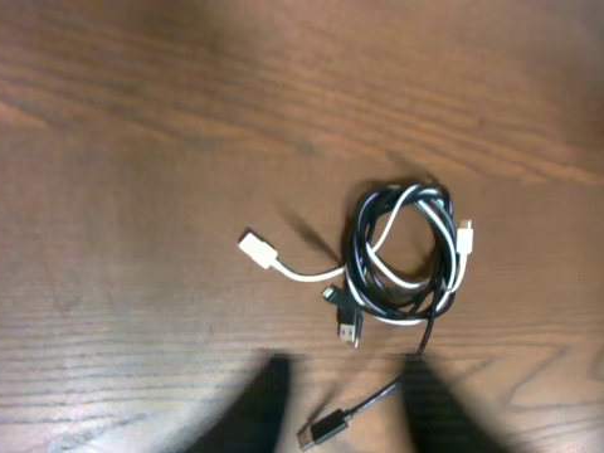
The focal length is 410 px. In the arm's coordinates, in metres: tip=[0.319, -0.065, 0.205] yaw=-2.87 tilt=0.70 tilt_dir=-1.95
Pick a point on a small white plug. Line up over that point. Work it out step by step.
Small white plug: pixel (262, 252)
Going straight down, the gripper lands at: (207, 297)
Offset right in the image: about 0.037 m
Offset up in the image: about 0.032 m
Image right, in the arm's axes = (cos(yaw), sin(yaw)) = (cos(-2.87), sin(-2.87)) = (-0.963, -0.268)
Image up, in the arm's axes = (-sin(yaw), cos(yaw)) = (0.268, -0.963)
Move = offset right * image right + offset up * image up = 0.037 * (-0.963, -0.268) + 0.032 * (0.268, -0.963) = (-0.027, -0.041) m
Goal = tip + move = (0.319, -0.065) + (-0.027, -0.041) = (0.292, -0.106) m
Length of the move = sqrt((-0.027)^2 + (-0.041)^2) = 0.049 m
Lined up before the move (within 0.02 m)? 0.049 >= 0.02, so no
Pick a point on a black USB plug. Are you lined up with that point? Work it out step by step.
Black USB plug: pixel (349, 313)
Going straight down, the gripper lands at: (207, 297)
Offset right in the image: about 0.105 m
Offset up in the image: about -0.015 m
Image right, in the arm's axes = (cos(yaw), sin(yaw)) = (cos(-2.87), sin(-2.87)) = (-0.963, -0.268)
Image up, in the arm's axes = (-sin(yaw), cos(yaw)) = (0.268, -0.963)
Move = offset right * image right + offset up * image up = 0.105 * (-0.963, -0.268) + (-0.015) * (0.268, -0.963) = (-0.105, -0.014) m
Goal = tip + move = (0.319, -0.065) + (-0.105, -0.014) = (0.214, -0.079) m
Length of the move = sqrt((-0.105)^2 + (-0.014)^2) = 0.106 m
Lined up (within 0.02 m)? 0.106 >= 0.02, so no
